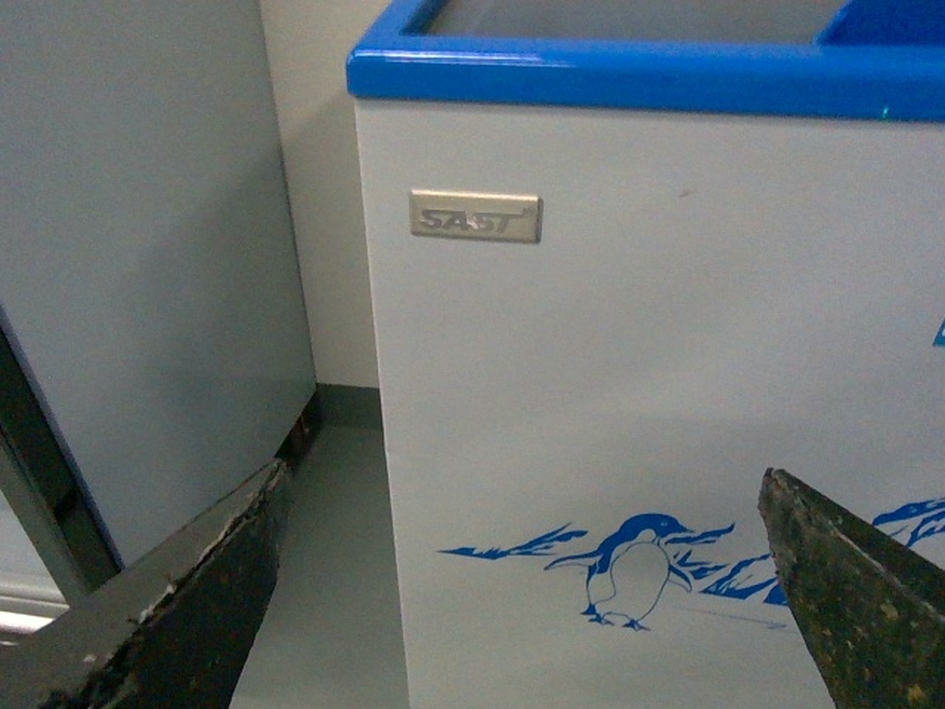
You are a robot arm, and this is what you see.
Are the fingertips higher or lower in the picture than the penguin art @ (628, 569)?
higher

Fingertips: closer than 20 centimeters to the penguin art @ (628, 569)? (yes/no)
no

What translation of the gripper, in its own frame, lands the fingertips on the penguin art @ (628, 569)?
10.5 centimeters to the right, 27.5 centimeters down, 21.8 centimeters forward

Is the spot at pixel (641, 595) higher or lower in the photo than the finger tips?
lower

